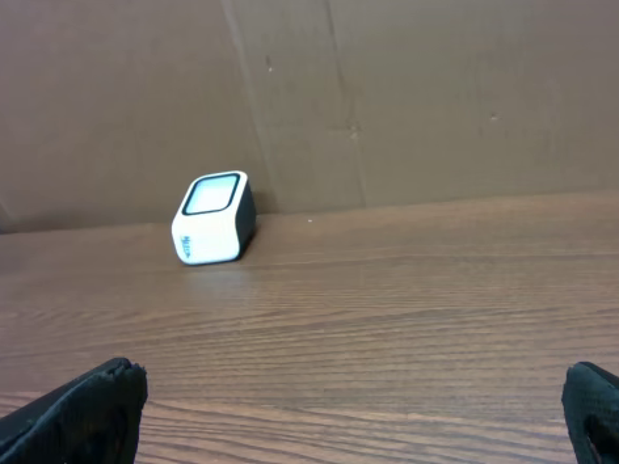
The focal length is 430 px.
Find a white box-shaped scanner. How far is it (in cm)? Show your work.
Pixel: (213, 228)
Edges: (173, 222), (254, 213)
Size in the image = sqrt((254 - 173)^2 + (222 - 213)^2) = 81 px
Physical size ≈ 10.8 cm
Distance from the camera = focal length * physical size / size in the image = 430 * 10.8 / 81 = 57.3 cm
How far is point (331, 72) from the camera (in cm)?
58.0
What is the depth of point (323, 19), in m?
0.551
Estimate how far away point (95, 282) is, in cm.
58.2
